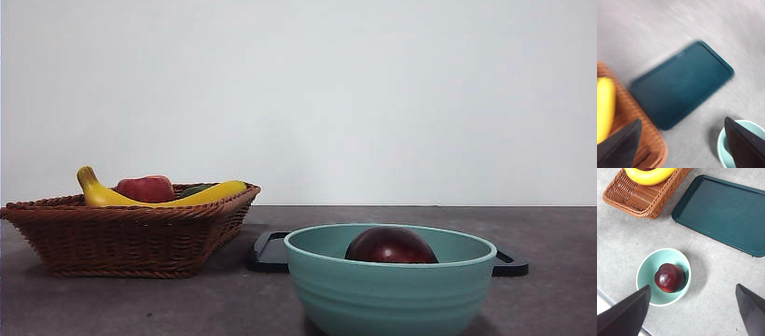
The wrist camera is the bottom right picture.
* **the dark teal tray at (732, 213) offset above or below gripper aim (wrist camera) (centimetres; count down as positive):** -2
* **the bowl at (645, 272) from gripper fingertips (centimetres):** 24
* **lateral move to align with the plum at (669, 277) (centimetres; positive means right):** -5
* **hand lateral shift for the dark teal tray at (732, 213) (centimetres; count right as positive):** 10
